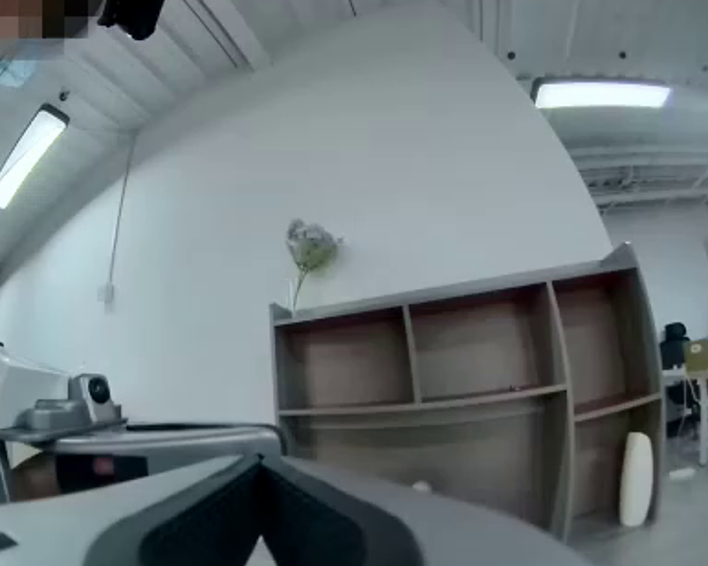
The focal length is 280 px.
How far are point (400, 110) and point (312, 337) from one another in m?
0.845

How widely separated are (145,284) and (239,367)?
618mm

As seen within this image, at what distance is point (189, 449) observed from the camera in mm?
85

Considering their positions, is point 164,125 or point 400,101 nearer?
point 400,101

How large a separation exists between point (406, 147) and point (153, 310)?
1109mm

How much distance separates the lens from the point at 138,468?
7.1cm

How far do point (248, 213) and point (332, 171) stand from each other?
0.329m

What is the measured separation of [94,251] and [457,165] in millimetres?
1772

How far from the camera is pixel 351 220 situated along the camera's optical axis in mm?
854

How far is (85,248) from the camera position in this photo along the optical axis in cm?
116.3

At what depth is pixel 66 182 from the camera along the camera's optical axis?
141.6 centimetres

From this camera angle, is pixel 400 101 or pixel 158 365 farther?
pixel 400 101

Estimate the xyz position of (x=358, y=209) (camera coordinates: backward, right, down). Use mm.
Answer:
(-861, 18, -224)

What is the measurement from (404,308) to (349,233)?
0.340 m

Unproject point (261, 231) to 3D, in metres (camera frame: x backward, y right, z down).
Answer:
(-0.905, -0.307, -0.181)

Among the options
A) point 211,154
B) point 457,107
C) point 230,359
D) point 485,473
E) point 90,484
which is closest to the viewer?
point 90,484

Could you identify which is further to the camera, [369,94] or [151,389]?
[369,94]

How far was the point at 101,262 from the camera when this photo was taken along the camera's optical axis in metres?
1.080

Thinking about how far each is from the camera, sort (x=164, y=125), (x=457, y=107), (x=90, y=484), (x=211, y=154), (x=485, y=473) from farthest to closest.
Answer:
(x=164, y=125), (x=211, y=154), (x=457, y=107), (x=485, y=473), (x=90, y=484)

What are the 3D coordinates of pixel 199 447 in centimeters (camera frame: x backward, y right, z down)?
(-8.7, -6.0, 6.7)

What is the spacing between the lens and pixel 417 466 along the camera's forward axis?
23.69 inches

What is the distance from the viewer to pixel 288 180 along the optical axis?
0.950m

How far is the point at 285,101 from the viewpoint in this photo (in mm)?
1096
